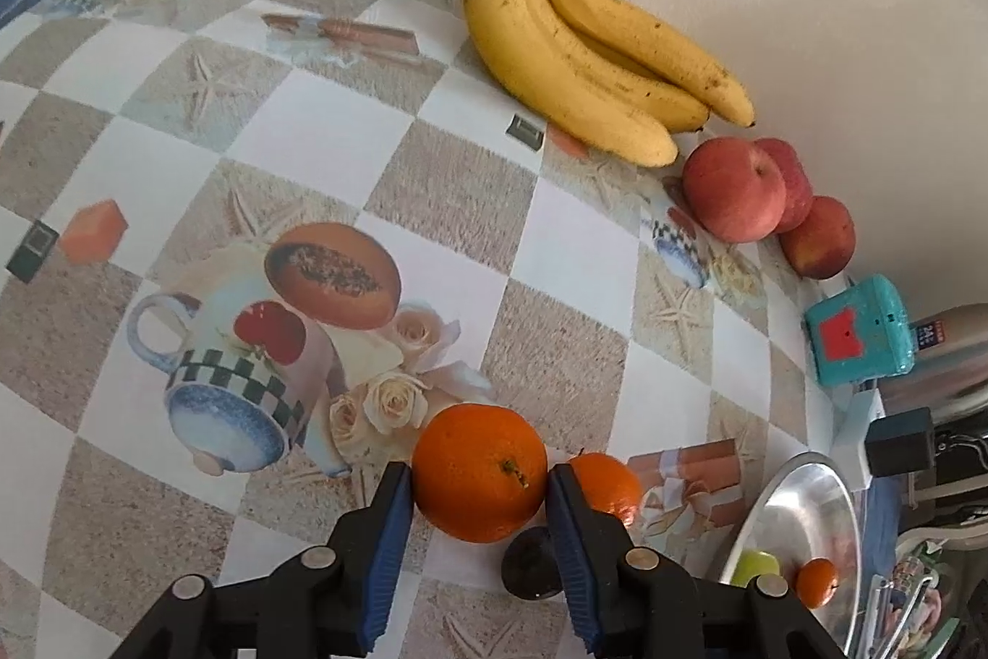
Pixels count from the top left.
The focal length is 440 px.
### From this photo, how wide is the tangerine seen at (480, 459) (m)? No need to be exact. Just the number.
0.04

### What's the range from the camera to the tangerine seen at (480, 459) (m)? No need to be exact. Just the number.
0.11

